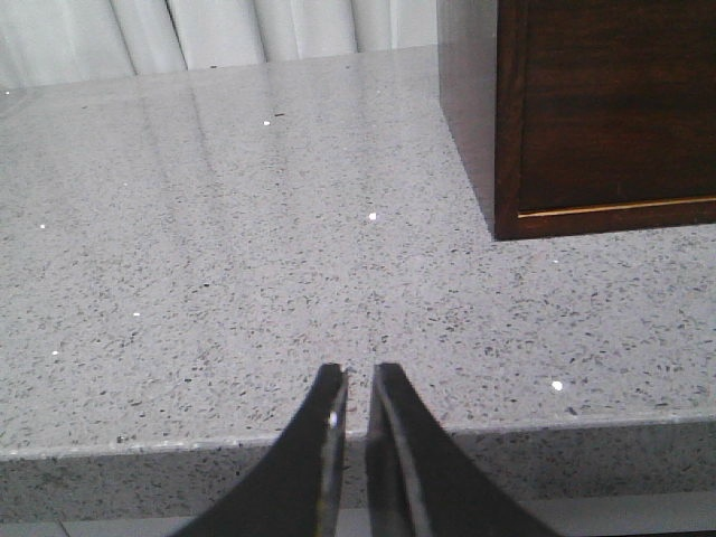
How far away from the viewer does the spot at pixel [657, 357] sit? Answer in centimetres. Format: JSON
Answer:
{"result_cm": 20.3}
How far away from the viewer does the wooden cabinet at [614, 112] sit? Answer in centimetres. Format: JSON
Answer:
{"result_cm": 24.7}
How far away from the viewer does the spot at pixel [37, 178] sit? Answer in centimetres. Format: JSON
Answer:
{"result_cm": 44.8}
